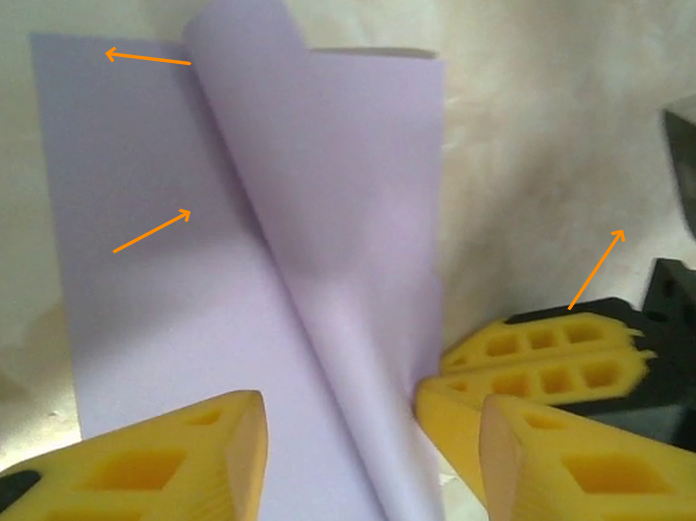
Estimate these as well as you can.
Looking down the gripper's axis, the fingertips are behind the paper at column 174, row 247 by 2.6 cm.
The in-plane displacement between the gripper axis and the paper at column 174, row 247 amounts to 4.1 cm left and 2.0 cm up.
